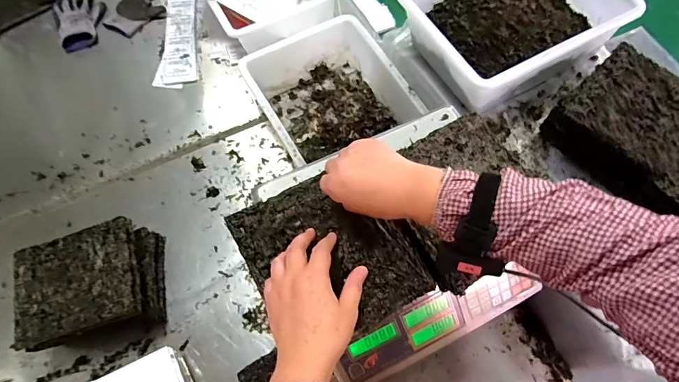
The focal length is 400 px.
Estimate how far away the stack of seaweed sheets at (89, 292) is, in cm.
71.9
